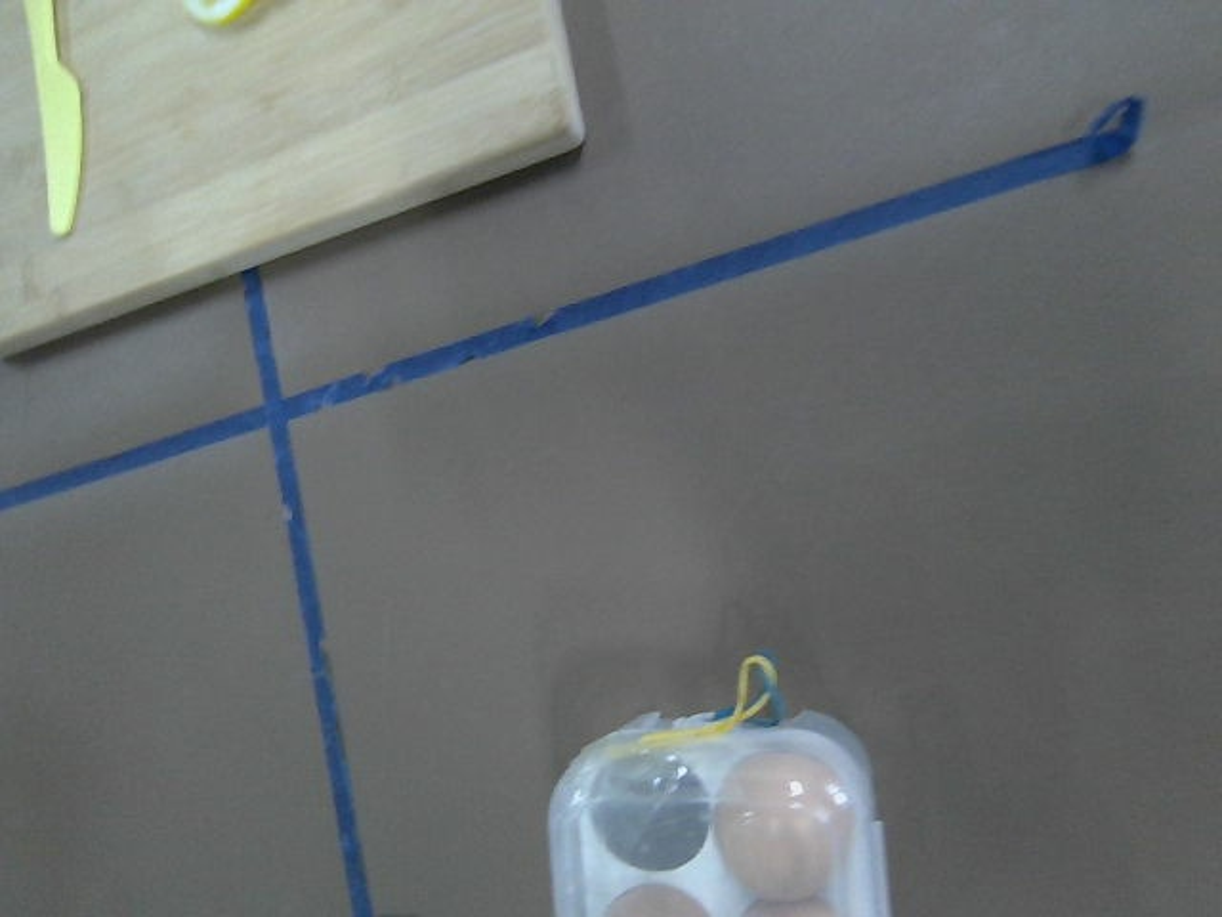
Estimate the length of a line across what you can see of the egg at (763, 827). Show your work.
Real size: about 4.3 cm
Endpoints: (715, 827), (852, 827)
Size in pixels = 852 - 715 = 137 px
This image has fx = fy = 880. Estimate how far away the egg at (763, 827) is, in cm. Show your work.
Depth = focal length * real size / size in pixels = 880 * 4.3 / 137 = 27.6 cm
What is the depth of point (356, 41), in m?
0.361
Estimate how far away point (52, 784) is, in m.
0.426
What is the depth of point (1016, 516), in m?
0.297
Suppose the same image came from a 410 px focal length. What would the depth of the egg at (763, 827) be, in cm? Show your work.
Depth = focal length * real size / size in pixels = 410 * 4.3 / 137 = 12.9 cm
